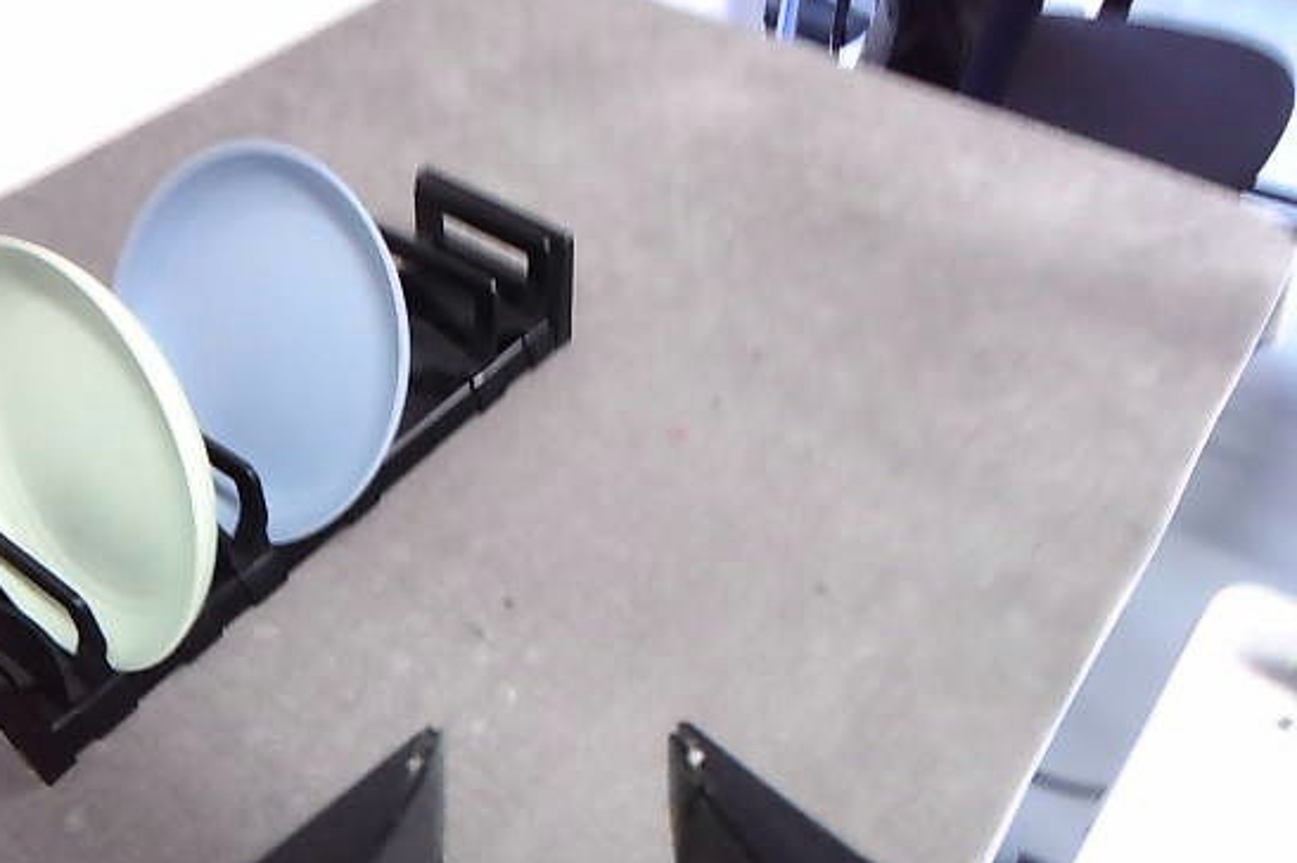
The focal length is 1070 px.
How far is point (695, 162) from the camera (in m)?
0.825
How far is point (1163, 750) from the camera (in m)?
0.516
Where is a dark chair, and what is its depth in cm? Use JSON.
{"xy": [1144, 81], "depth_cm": 139.2}
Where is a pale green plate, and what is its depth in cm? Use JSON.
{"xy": [60, 439], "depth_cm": 51.4}
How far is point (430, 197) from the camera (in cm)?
67.8
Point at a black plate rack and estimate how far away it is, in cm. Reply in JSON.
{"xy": [492, 247], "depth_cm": 71.8}
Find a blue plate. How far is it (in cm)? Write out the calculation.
Pixel: (276, 328)
Opposite edges: (187, 161), (375, 468)
Size in the image = sqrt((375 - 187)^2 + (468 - 161)^2) = 360 px
Real size: about 18.3 cm
Depth = focal length * real size / size in the image = 1070 * 18.3 / 360 = 54.4 cm
